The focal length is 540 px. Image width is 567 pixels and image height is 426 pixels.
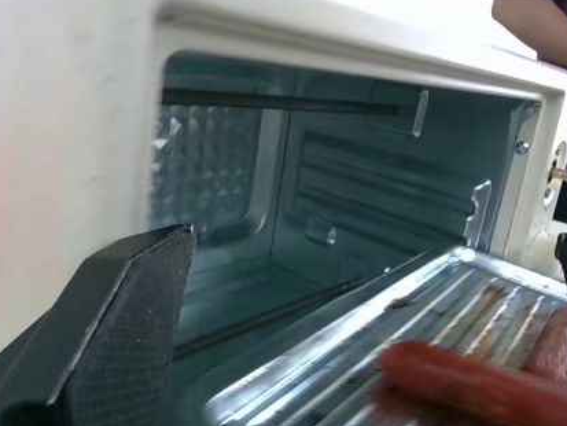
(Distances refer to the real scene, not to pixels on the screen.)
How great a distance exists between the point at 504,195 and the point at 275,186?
185 millimetres

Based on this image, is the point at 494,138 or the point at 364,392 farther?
the point at 494,138

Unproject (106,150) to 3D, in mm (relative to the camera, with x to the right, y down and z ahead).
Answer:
(-34, -12, 108)

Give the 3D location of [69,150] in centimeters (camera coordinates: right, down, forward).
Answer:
(-4.2, -1.2, 11.0)

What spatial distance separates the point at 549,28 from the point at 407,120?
25.11 inches

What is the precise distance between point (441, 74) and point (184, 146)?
0.227 metres

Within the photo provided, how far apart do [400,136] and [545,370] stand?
22.1 centimetres

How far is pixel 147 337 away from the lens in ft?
0.269

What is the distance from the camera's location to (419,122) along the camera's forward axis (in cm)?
37.1

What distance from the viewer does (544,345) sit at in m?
0.219

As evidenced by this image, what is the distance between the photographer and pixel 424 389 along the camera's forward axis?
0.600 feet

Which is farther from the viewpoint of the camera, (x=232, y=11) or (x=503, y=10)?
(x=503, y=10)

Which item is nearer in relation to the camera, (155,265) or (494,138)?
(155,265)

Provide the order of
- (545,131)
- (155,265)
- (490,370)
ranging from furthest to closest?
1. (545,131)
2. (490,370)
3. (155,265)

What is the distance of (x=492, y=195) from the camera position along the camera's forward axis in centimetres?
35.4

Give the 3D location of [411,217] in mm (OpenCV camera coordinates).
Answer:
(95, 4, 398)

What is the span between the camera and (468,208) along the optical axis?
1.197 feet

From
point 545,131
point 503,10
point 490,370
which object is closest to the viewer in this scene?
point 490,370

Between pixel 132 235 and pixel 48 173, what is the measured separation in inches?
0.87

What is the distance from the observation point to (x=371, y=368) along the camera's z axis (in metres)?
0.201

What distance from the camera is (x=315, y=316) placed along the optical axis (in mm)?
234

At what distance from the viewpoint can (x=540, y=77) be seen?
28.3 cm

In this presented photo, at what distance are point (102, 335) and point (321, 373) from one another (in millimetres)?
139
